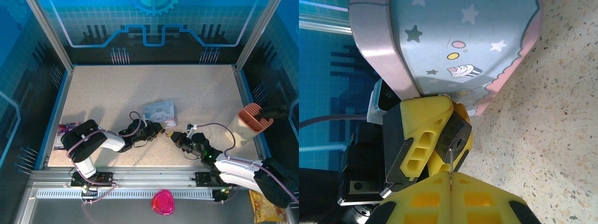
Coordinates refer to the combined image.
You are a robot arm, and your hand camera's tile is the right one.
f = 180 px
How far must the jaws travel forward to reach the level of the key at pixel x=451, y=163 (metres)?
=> That'd be 0.028 metres.
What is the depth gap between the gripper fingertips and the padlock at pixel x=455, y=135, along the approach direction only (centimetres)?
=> Estimated 3.3 centimetres.
